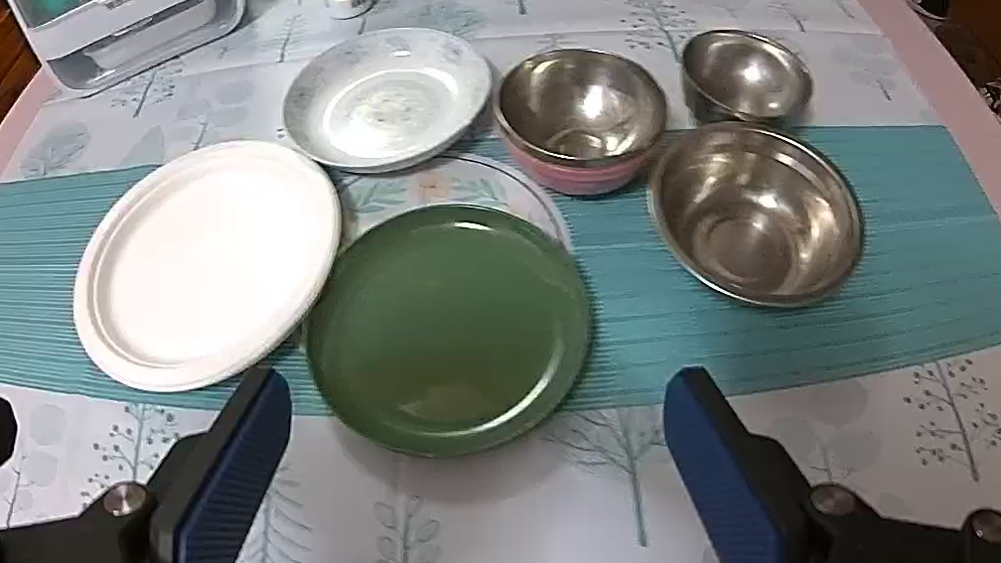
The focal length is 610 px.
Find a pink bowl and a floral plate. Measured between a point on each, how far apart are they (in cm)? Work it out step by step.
Pink bowl: pixel (580, 121), depth ≈ 44.2 cm
Floral plate: pixel (456, 186), depth ≈ 45.8 cm
Difference in the image plane ≈ 10.4 cm
Depth difference = 45.8 - 44.2 = 1.6 cm
Total distance = √(difference in the image plane² + depth difference²) = √(10.4² + 1.6²) = 10.5 cm
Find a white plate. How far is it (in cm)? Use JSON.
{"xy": [213, 260], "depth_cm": 42.6}
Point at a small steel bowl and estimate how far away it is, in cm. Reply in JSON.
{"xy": [749, 76], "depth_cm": 45.6}
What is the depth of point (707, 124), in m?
0.41
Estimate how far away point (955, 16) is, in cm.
163.7
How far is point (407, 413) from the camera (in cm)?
34.4
